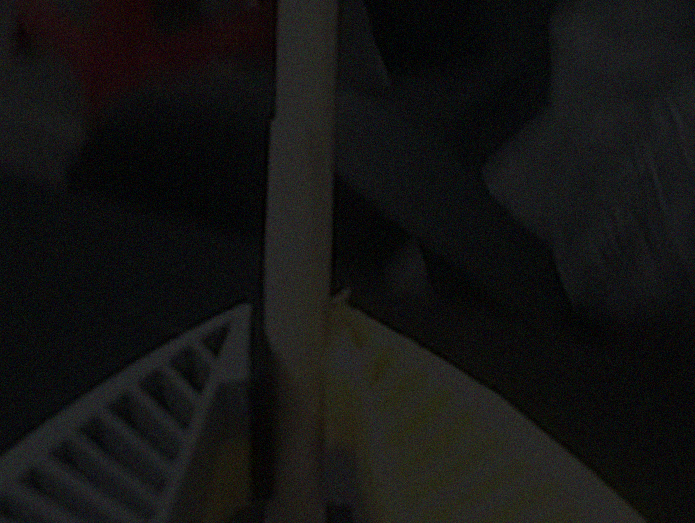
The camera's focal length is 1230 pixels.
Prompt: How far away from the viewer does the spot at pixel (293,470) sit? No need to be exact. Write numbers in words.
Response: thirteen centimetres

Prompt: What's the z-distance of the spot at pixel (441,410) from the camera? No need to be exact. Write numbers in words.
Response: twelve centimetres

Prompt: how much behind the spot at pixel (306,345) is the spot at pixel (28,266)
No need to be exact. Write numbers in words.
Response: forty-six centimetres

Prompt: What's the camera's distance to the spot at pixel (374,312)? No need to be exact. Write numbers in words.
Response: fifty-nine centimetres

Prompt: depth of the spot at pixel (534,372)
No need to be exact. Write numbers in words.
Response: fifty-eight centimetres

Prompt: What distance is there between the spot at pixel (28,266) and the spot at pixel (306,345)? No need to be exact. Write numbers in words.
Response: forty-eight centimetres

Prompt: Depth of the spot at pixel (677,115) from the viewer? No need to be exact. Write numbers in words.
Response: sixty-one centimetres

